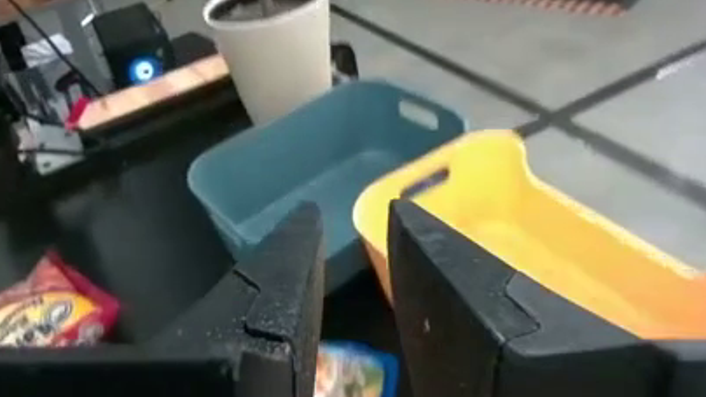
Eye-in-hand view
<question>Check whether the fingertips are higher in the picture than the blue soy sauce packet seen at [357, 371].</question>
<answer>Yes.</answer>
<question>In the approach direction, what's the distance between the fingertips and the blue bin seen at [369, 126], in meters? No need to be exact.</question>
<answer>0.41m.</answer>
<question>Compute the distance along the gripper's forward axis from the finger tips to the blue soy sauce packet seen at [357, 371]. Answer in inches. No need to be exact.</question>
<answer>6in.</answer>
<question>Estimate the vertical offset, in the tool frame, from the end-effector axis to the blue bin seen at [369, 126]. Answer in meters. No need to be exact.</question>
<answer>Down by 0.13m.</answer>
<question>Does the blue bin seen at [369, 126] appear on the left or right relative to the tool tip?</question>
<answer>Right.</answer>
